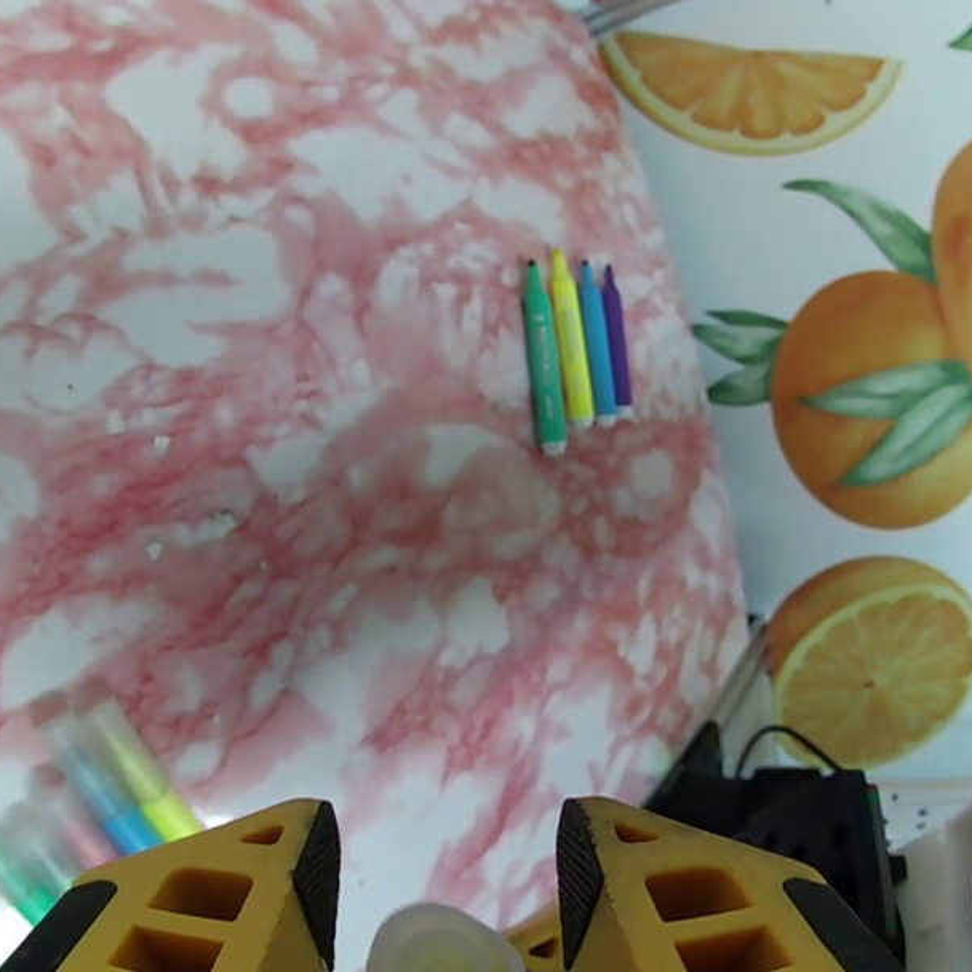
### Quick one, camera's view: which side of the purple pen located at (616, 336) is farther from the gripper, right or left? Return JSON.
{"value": "right"}

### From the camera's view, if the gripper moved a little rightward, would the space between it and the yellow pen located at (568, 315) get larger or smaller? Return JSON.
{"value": "smaller"}

